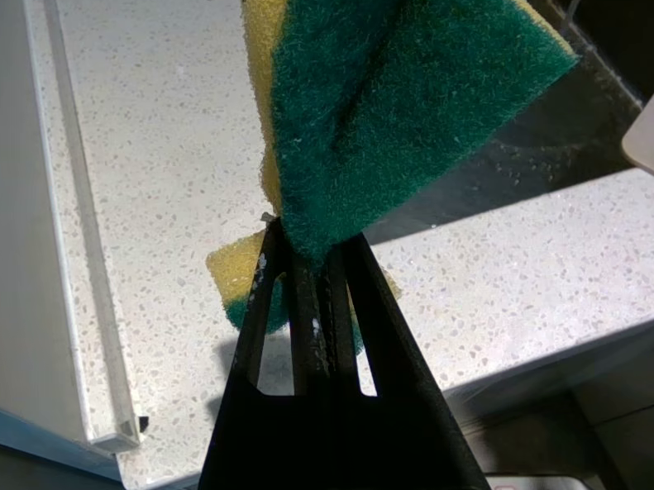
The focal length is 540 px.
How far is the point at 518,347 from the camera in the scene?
1.097 feet

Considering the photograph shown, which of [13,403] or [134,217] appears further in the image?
[134,217]

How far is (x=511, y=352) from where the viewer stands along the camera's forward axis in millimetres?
332

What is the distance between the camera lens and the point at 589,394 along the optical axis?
1.05 meters

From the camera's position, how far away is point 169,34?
17.66 inches

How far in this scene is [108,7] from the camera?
0.46 m

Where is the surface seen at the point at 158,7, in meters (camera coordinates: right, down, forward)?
(-0.149, -0.210, 0.463)

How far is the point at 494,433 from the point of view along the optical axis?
3.518 feet

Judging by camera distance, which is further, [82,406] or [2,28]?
[2,28]

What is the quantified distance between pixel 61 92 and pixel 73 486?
26.2 cm

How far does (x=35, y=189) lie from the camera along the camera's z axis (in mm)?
283

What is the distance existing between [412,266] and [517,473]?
0.83m

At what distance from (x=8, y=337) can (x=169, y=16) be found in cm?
35.8

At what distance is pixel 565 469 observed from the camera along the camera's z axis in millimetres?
1037

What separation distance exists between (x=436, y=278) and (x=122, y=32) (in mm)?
329

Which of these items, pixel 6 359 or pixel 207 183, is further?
pixel 207 183

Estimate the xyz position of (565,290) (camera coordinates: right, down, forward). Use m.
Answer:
(0.150, 0.029, 0.359)

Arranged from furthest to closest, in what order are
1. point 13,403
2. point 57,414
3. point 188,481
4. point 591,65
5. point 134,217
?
1. point 591,65
2. point 134,217
3. point 188,481
4. point 57,414
5. point 13,403

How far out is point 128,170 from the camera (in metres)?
0.38

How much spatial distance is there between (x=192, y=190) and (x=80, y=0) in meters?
0.23

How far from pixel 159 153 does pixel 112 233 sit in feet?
0.24

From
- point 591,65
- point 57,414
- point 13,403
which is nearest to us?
point 13,403

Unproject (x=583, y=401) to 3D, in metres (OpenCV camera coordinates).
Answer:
(0.482, 0.297, 1.074)
